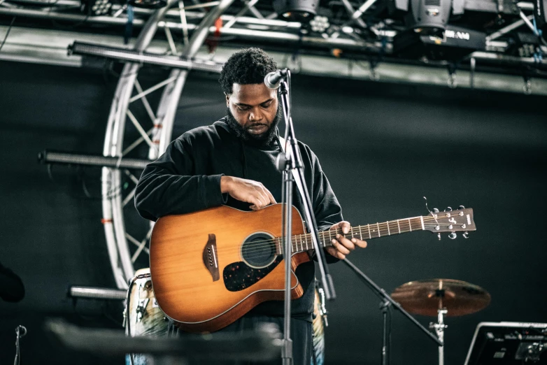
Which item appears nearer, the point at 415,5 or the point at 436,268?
the point at 415,5

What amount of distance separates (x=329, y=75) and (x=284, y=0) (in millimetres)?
2006

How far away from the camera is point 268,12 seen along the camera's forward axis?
8.12 meters

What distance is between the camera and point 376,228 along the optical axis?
323cm

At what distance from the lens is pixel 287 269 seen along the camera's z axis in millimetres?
2533

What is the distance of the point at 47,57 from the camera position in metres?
7.63

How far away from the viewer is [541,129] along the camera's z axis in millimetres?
8773

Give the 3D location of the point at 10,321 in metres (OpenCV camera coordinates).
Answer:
(-2.73, 1.44, 7.13)

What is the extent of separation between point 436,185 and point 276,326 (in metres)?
5.76

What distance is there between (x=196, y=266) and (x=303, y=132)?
5083 millimetres

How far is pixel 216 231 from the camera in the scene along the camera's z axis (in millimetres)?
3287

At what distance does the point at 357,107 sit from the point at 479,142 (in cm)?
163

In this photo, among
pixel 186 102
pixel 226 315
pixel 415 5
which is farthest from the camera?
pixel 186 102

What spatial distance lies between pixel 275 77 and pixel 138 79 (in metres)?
5.36

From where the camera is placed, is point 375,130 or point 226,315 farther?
point 375,130

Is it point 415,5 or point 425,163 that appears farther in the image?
point 425,163

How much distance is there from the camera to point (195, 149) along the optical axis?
3.35 metres

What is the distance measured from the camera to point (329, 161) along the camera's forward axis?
8.19 m

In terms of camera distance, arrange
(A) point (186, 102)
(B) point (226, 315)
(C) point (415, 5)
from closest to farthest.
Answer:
(B) point (226, 315), (C) point (415, 5), (A) point (186, 102)

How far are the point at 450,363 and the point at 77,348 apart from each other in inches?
292

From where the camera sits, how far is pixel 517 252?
8492 millimetres

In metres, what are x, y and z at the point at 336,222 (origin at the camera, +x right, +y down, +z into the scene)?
(0.31, 0.20, 3.40)

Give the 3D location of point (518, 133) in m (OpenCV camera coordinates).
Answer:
(3.11, -0.63, 8.70)
